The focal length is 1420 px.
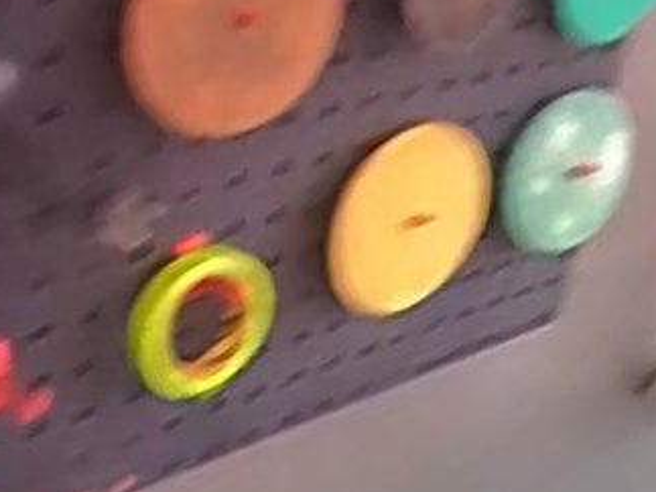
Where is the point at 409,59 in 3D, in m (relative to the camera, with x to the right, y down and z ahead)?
(0.055, -0.125, 0.951)

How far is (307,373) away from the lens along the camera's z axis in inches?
41.76

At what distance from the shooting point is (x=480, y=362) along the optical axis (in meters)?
1.197

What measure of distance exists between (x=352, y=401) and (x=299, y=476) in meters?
0.071

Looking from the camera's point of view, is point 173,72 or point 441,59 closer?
point 173,72

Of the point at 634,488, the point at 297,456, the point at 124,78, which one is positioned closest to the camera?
the point at 124,78

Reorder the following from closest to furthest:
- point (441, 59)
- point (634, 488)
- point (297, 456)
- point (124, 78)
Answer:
point (124, 78) → point (441, 59) → point (297, 456) → point (634, 488)

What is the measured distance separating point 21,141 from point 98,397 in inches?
9.27

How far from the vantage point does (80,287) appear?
863 millimetres

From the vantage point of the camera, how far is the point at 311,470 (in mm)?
1109

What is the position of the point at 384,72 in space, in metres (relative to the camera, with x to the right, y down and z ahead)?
(0.039, -0.118, 0.956)

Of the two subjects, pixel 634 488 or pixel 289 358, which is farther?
pixel 634 488

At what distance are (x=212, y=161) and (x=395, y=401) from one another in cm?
34.0

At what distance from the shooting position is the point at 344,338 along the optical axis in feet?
3.525

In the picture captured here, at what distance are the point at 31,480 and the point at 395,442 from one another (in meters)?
0.342

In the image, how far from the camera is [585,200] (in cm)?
116.4

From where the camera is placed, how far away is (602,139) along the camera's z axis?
113.5cm

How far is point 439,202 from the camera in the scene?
3.289 feet

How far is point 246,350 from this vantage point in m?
0.963

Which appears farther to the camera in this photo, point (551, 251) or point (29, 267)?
point (551, 251)

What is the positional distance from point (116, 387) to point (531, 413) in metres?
0.447

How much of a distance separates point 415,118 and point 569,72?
6.46 inches

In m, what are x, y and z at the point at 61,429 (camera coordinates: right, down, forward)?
(-0.172, 0.119, 0.918)
